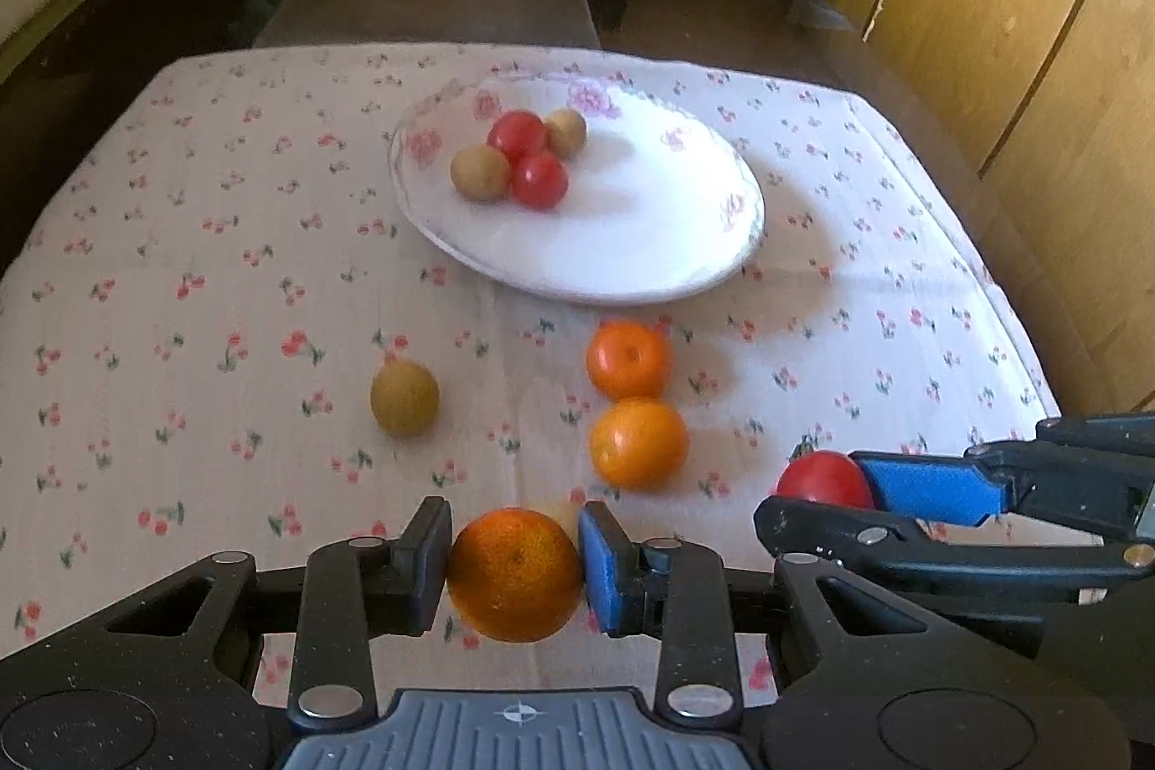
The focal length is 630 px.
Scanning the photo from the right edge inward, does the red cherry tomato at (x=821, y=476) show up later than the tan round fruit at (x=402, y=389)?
No
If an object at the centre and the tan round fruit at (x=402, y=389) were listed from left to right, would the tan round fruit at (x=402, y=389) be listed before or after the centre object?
Before
